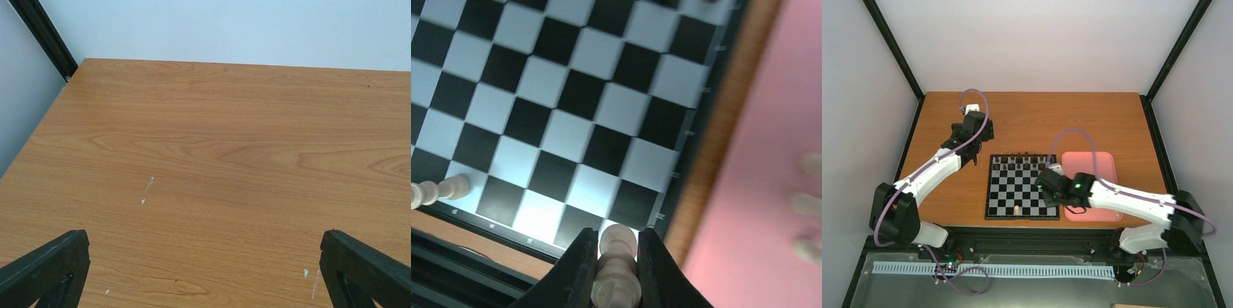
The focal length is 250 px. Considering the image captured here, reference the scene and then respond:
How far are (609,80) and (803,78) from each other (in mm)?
146

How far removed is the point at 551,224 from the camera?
0.186 meters

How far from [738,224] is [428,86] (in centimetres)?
26.2

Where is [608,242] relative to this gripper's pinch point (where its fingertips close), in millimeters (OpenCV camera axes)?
(-5, 4, 11)

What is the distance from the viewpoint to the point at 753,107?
190 mm

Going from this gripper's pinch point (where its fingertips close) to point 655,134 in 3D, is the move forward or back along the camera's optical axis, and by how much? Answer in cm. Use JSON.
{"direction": "forward", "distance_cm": 8.6}

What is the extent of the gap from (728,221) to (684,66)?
0.394 ft

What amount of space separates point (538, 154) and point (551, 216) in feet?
0.153

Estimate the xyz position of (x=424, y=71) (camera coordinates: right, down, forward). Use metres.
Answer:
(-0.150, -0.064, 0.193)

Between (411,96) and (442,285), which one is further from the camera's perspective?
(442,285)

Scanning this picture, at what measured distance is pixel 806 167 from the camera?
0.187 meters

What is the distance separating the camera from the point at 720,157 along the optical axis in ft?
0.636

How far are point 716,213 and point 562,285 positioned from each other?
164 mm

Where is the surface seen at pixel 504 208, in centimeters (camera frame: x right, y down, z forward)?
(-8.4, 4.1, 18.8)

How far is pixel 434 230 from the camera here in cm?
20.8

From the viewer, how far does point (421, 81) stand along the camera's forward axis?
193mm

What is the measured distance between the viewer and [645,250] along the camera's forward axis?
7.1cm

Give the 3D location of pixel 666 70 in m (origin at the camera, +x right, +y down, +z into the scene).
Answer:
(0.036, -0.060, 0.182)

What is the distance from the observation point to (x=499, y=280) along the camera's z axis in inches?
8.84

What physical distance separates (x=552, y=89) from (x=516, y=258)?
0.452 feet

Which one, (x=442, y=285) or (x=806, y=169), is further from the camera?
(x=442, y=285)

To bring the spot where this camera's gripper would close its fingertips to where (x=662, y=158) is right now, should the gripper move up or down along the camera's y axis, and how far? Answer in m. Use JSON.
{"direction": "up", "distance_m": 0.031}

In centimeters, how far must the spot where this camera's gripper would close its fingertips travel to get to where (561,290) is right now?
4.5

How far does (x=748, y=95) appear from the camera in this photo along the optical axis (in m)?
0.192
